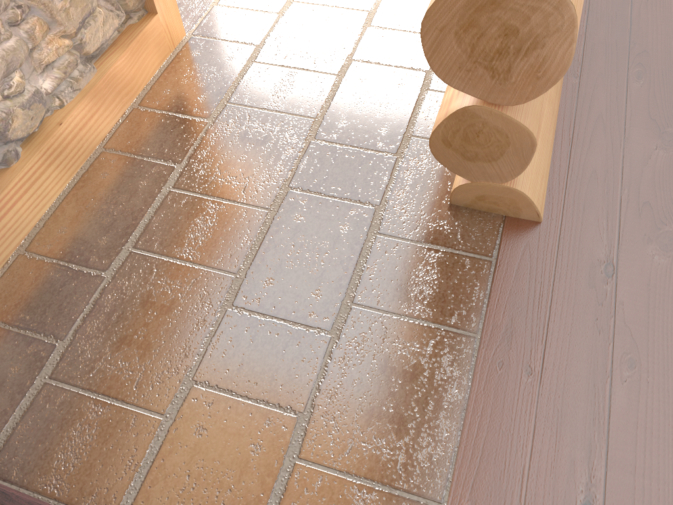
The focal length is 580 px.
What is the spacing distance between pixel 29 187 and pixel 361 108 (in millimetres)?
1317

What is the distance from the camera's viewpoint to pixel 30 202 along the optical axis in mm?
2117

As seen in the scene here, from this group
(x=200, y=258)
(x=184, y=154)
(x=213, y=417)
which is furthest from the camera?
(x=184, y=154)

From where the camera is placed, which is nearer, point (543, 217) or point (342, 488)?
point (342, 488)

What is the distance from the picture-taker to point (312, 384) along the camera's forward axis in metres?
1.73

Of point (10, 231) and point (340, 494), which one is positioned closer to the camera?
point (340, 494)

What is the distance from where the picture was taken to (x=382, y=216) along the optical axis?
6.90 feet

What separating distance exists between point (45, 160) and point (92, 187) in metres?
0.20

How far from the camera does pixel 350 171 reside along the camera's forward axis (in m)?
2.25

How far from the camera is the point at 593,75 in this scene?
2.51 meters

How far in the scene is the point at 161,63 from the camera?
2.70 meters

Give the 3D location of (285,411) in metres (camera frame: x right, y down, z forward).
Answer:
(-0.15, 0.46, 1.69)

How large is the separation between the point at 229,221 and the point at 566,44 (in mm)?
1239

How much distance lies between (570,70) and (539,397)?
1545 millimetres

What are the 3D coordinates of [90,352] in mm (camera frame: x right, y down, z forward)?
(-775, 316, 1836)

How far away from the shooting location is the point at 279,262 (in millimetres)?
2006

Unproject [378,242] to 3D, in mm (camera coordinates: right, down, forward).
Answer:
(148, -33, 2033)

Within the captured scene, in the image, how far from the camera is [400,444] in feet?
5.30

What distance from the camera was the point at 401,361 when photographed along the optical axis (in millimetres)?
1763

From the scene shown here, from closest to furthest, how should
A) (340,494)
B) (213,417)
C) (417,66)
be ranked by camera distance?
1. (340,494)
2. (213,417)
3. (417,66)

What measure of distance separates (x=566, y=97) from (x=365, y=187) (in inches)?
38.3

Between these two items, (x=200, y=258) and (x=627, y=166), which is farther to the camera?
(x=627, y=166)

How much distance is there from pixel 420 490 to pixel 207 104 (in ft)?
5.87
